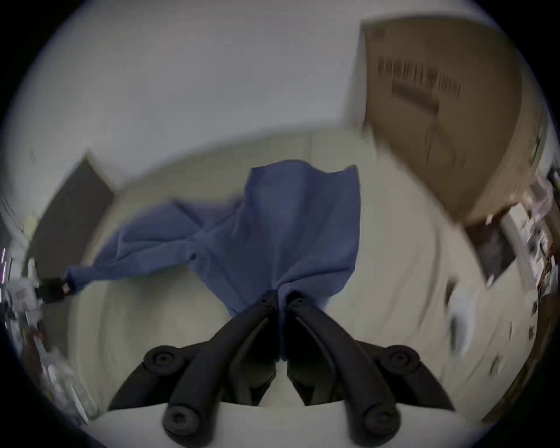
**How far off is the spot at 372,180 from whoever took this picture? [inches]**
12.4

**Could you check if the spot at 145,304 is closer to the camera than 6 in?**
no

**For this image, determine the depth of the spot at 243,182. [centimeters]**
37.4

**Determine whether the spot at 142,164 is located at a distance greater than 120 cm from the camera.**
no

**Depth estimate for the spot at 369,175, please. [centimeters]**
32.5

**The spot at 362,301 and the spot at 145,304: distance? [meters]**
0.389

